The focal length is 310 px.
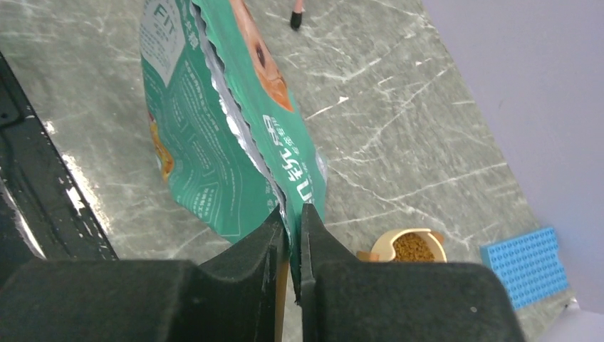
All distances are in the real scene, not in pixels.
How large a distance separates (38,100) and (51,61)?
0.187ft

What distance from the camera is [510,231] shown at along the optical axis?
63.3 cm

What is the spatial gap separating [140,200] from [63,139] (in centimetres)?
12.6

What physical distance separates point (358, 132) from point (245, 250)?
0.485m

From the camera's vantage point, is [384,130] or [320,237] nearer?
[320,237]

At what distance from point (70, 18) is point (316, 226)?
20.36 inches

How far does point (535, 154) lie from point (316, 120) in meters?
0.447

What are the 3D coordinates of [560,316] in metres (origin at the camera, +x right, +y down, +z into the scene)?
(0.542, 0.315, 0.655)

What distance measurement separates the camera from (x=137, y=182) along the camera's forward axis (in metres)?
0.425

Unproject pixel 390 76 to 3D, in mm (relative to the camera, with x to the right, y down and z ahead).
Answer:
(160, -179, 593)

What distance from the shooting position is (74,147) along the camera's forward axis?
407 millimetres

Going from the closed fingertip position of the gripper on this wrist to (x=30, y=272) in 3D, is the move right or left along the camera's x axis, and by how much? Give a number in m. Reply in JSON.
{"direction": "left", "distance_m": 0.024}

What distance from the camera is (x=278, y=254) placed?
97 millimetres

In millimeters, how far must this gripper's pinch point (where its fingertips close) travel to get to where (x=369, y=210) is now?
405

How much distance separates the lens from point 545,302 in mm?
638

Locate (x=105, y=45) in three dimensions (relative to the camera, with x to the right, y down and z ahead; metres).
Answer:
(-0.289, -0.178, 0.437)

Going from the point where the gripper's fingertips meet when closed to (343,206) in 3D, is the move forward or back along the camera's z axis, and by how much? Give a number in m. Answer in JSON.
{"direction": "forward", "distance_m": 0.370}

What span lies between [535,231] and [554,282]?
0.352ft

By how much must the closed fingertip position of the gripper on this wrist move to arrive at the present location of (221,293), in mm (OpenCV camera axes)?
(-7, -1, -105)

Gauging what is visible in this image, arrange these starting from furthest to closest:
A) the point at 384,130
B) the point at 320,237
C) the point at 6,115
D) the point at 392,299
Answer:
the point at 384,130 → the point at 6,115 → the point at 320,237 → the point at 392,299

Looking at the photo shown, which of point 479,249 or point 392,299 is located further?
point 479,249

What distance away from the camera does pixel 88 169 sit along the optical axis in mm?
408

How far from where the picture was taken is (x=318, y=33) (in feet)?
1.821

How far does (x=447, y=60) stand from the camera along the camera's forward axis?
0.648 metres

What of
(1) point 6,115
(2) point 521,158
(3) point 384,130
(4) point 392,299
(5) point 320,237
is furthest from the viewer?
(2) point 521,158

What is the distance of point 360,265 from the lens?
0.032 metres

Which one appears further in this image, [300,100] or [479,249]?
[479,249]
